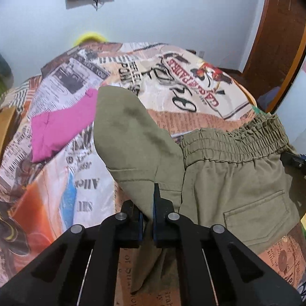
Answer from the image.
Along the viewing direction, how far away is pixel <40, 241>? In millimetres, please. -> The depth is 160 mm.
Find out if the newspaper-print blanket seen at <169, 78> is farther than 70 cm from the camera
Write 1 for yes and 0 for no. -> 0
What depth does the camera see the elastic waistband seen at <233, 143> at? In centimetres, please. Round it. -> Somewhere near 19 cm.
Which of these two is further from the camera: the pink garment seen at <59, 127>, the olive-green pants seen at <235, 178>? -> The pink garment is farther.
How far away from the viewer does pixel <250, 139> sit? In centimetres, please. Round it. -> The depth is 19 cm.
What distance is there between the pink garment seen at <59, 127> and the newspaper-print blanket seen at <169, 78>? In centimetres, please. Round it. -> Best guess: 37 cm.
